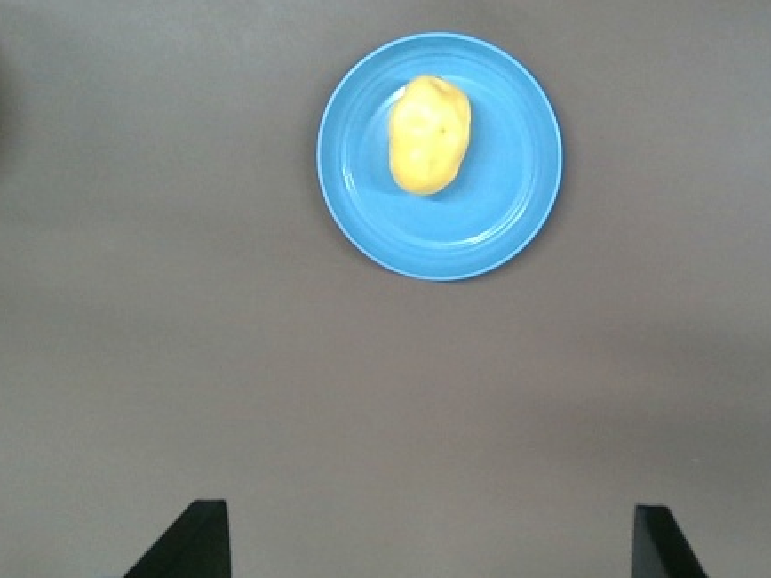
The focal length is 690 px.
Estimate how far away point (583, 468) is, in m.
0.65
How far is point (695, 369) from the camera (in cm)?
62.8
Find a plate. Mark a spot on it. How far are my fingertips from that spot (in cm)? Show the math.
Where the fingertips would meet: pixel (437, 520), depth ≈ 16.4 cm
Plate: pixel (452, 235), depth ≈ 59.3 cm
Forward = object depth - fingertip depth = 59.3 - 16.4 = 42.9 cm
Right of the fingertips ≈ -1.5 cm
Down from the fingertips ≈ -8.9 cm
Total distance = √(forward² + right² + down²) = √(42.9² + (-1.5)² + (-8.9)²) = 43.8 cm
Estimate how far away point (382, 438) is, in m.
0.64
